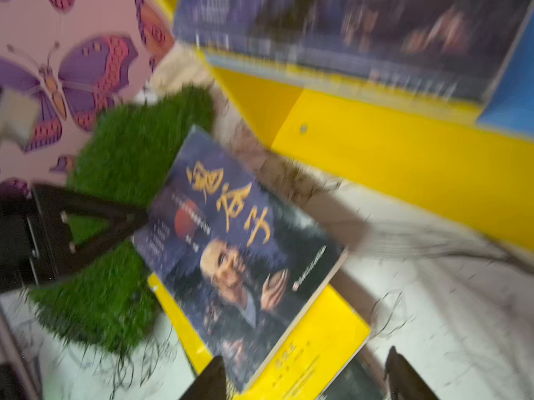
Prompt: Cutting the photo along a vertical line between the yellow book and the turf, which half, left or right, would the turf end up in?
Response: left

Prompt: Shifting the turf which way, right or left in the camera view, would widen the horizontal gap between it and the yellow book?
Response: left

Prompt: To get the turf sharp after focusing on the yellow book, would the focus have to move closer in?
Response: no

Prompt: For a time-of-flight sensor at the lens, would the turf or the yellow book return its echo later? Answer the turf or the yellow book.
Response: the turf

